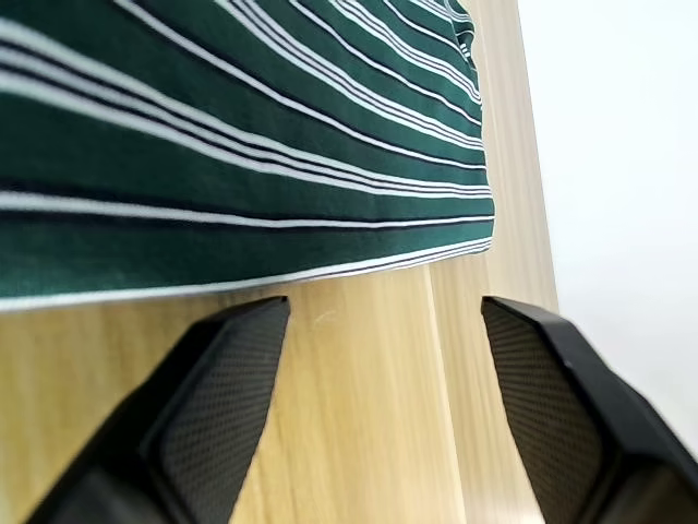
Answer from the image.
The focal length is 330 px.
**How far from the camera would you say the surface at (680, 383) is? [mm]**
approx. 547 millimeters

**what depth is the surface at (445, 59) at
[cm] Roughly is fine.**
approx. 24 centimeters

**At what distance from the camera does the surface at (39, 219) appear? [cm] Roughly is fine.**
approx. 8 centimeters

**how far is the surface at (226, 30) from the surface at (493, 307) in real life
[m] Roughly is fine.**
approx. 0.13 meters

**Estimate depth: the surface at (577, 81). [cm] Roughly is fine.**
approx. 56 centimeters

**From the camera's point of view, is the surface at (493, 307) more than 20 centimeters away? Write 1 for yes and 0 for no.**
0

